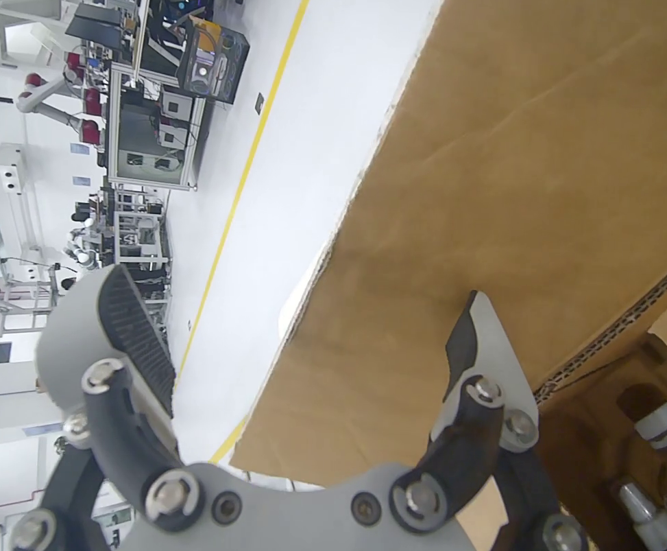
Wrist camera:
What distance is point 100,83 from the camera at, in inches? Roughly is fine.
116in

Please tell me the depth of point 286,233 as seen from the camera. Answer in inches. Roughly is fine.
75in

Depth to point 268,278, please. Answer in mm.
2087mm

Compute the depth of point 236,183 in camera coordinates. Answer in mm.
2558mm

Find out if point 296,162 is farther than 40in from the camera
yep

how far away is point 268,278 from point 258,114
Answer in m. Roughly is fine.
1.15m

